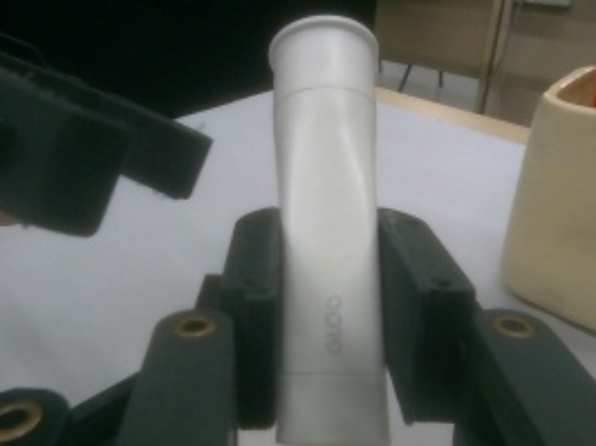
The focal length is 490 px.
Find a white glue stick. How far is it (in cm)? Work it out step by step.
Location: (321, 54)
Edges: (323, 16), (334, 442)
Size in pixels = sqrt((334 - 323)**2 + (442 - 16)**2) = 426 px
Actual size ~ 7.5 cm
Depth = focal length * actual size / size in pixels = 490 * 7.5 / 426 = 8.6 cm
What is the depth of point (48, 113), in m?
0.08
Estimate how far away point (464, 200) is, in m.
0.36
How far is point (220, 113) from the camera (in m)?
0.53
